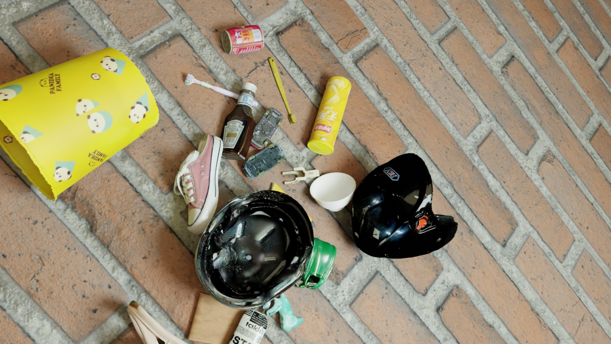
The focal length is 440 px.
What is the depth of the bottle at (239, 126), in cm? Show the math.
Endpoints: (248, 82), (231, 159)
True span ≈ 19.3 cm
Span in the image = sqrt((248 - 231)^2 + (159 - 82)^2) = 79 px
Distance from the camera = focal length * true span / span in the image = 440 * 19.3 / 79 = 107.5 cm
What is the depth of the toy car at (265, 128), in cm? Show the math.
Endpoints: (277, 110), (254, 147)
True span ≈ 11.1 cm
Span in the image = sqrt((277 - 254)^2 + (147 - 110)^2) = 44 px
Distance from the camera = focal length * true span / span in the image = 440 * 11.1 / 44 = 111.0 cm
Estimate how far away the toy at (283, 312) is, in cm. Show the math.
Endpoints: (275, 298), (297, 327)
True span ≈ 8.5 cm
Span in the image = sqrt((297 - 275)^2 + (327 - 298)^2) = 36 px
Distance from the camera = focal length * true span / span in the image = 440 * 8.5 / 36 = 103.9 cm
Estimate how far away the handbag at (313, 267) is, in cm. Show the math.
Endpoints: (327, 242), (309, 288)
True span ≈ 11.8 cm
Span in the image = sqrt((327 - 309)^2 + (288 - 242)^2) = 49 px
Distance from the camera = focal length * true span / span in the image = 440 * 11.8 / 49 = 106.0 cm
